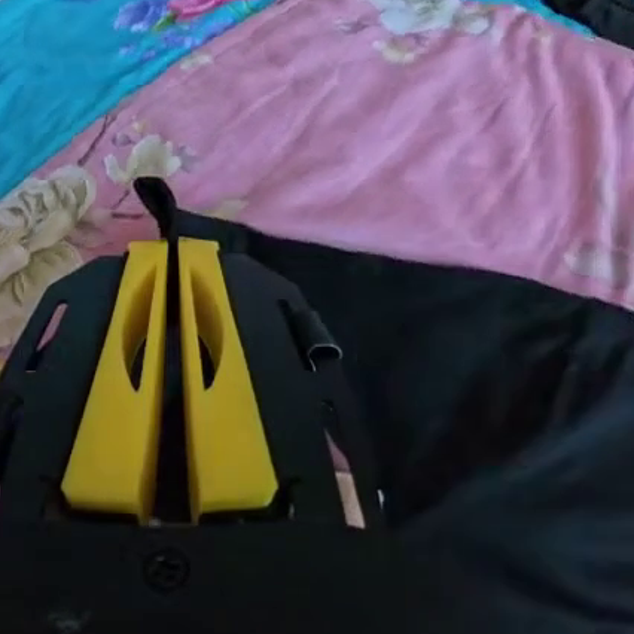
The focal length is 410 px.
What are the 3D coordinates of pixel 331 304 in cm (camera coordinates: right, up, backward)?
(0.8, 0.7, -24.4)

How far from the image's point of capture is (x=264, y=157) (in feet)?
0.935

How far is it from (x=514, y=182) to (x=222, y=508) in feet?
0.922

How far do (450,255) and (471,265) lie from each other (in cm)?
1.4

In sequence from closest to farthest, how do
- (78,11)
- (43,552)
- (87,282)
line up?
1. (43,552)
2. (87,282)
3. (78,11)

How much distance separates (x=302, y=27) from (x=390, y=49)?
3.57 inches

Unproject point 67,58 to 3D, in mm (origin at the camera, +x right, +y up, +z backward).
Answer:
(-289, 318, -378)

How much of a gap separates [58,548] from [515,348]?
0.772 ft

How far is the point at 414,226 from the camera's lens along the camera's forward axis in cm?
25.9

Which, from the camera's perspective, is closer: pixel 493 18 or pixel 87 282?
pixel 87 282

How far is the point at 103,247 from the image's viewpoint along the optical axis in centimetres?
27.7

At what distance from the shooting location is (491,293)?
24.2cm

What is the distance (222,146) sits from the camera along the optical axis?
292mm

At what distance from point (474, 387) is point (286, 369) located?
0.170 m

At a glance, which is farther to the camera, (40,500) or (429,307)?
(429,307)

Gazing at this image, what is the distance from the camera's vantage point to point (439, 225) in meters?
0.259

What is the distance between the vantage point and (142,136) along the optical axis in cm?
30.7

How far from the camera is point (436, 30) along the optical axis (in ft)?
1.092

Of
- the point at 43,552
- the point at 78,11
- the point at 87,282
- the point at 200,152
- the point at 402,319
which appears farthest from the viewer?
the point at 78,11

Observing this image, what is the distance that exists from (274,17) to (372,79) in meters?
0.148

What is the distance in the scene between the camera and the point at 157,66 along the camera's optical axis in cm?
35.2

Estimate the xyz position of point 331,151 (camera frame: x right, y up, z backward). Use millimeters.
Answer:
(14, 114, -282)

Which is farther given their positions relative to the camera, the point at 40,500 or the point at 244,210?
the point at 244,210
